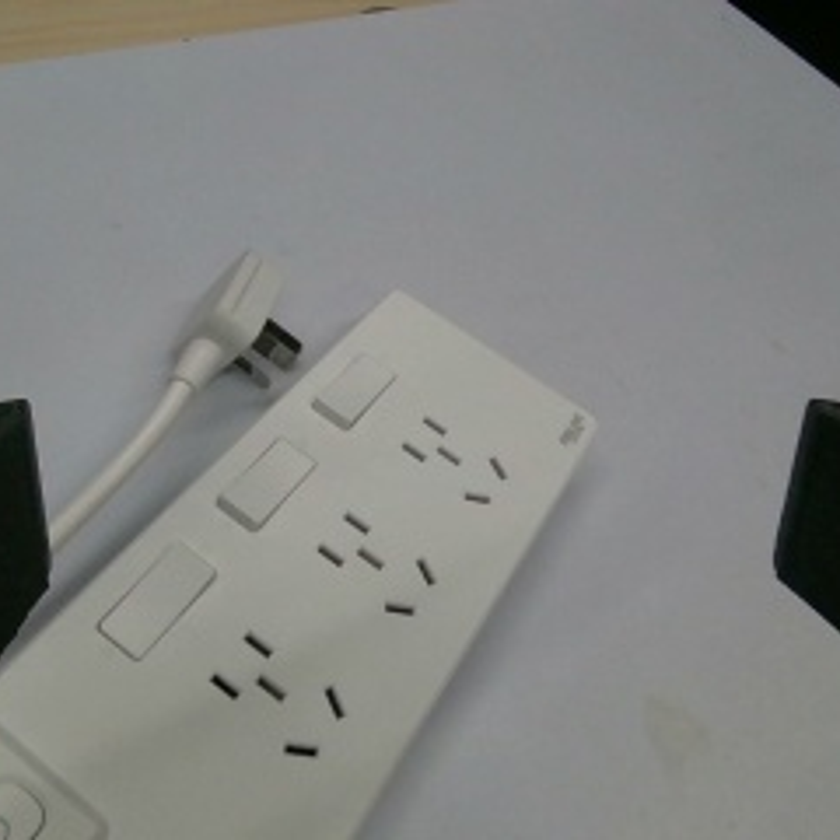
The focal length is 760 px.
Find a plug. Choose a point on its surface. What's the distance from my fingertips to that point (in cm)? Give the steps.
Where the fingertips would meet: at (428, 433), depth ~ 11.2 cm
Plug: at (232, 334), depth ~ 23.4 cm
Forward = object depth - fingertip depth = 23.4 - 11.2 = 12.2 cm
Right of the fingertips ~ -4.9 cm
Down from the fingertips ~ -2.8 cm
Distance = sqrt(forward**2 + right**2 + down**2) = sqrt(12.2**2 + (-4.9)**2 + (-2.8)**2) = 13.4 cm
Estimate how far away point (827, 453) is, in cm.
8.6
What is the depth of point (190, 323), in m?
0.249
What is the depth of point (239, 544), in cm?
20.1
